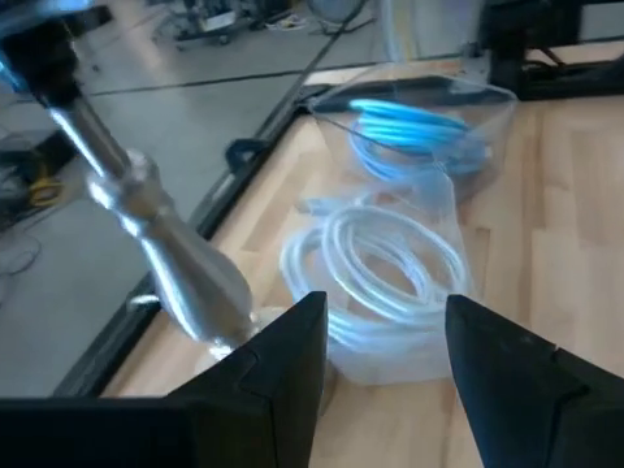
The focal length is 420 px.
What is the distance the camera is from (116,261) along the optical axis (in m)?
2.15

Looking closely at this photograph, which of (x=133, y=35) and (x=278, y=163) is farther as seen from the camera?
(x=133, y=35)

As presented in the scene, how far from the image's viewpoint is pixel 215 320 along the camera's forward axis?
30.3 cm

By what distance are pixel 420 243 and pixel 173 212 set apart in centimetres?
24.8

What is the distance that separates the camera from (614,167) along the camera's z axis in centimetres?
48.2

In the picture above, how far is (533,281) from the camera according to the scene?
15.59 inches

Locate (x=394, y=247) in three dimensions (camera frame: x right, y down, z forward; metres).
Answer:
(0.082, 0.014, 0.412)

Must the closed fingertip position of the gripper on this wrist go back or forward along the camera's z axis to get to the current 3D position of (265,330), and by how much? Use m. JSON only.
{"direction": "back", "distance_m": 0.024}

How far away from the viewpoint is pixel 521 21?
21.46 inches

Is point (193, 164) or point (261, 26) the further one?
point (261, 26)

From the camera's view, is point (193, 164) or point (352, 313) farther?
point (193, 164)

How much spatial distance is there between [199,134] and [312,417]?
3056 mm

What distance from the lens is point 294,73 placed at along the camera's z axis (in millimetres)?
3385

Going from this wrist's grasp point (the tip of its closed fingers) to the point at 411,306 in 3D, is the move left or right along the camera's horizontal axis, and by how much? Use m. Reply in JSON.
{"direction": "right", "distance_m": 0.058}

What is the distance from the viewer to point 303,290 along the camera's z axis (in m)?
0.33

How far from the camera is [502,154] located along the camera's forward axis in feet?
1.67

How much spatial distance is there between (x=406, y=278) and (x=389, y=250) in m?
0.04

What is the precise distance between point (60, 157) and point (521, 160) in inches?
130.78

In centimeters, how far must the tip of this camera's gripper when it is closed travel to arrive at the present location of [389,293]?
22.1

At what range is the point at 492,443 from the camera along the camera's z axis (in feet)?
0.25

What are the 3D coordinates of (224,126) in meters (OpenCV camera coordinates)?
(-0.595, -0.735, 2.957)

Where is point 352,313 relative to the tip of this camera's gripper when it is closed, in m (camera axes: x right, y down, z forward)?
(0.013, 0.042, 0.217)

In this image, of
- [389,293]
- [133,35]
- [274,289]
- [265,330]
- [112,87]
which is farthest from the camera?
[133,35]

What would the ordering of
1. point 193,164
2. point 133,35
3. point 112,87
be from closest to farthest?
1. point 193,164
2. point 112,87
3. point 133,35

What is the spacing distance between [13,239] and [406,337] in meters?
2.85

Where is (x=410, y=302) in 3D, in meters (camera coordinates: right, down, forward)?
(0.077, 0.053, 0.324)

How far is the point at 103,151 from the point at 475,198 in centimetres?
41.8
